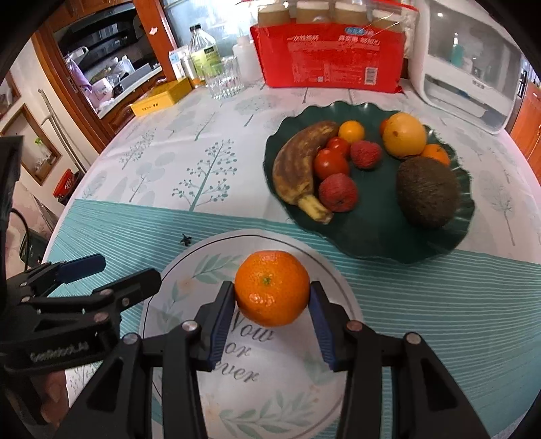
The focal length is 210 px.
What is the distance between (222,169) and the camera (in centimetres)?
24.3

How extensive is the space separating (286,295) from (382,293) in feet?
0.307

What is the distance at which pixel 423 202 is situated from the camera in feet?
0.415

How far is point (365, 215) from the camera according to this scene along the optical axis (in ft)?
0.570

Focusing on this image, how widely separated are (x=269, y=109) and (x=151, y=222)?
0.256 m

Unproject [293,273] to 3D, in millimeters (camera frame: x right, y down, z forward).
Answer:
(12, 22, 108)

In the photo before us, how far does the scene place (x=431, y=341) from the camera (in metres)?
0.113

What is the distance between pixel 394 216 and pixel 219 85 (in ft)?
1.376

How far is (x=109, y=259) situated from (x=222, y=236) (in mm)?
172

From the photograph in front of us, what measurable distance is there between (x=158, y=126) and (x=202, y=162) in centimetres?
24.3

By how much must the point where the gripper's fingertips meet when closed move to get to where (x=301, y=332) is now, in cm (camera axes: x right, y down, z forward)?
(2.1, 3.9, 1.2)

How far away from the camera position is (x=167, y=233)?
21.0 centimetres

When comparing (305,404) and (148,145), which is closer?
(305,404)

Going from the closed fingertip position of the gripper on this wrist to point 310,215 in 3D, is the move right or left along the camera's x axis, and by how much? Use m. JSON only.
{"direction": "right", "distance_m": 0.028}

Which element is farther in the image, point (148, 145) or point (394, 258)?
point (148, 145)

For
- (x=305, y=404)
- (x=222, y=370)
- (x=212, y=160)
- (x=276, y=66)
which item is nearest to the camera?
(x=305, y=404)

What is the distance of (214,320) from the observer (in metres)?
0.082

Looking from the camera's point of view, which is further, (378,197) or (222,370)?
(378,197)

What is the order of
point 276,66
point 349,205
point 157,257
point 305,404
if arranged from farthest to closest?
point 276,66, point 157,257, point 349,205, point 305,404

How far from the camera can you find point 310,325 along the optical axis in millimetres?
143

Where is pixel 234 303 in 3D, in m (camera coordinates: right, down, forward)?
(-0.021, 0.040, 0.110)

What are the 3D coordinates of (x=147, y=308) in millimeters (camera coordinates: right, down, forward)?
(-123, 76, 169)

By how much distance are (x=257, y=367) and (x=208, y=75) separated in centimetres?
49.4

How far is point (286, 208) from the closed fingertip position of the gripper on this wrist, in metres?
0.066

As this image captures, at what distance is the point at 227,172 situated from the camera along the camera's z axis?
9.40 inches

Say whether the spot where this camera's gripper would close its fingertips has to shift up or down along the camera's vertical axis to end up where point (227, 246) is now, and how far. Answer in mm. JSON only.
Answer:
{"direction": "up", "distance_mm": 24}

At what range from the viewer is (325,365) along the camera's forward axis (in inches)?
4.95
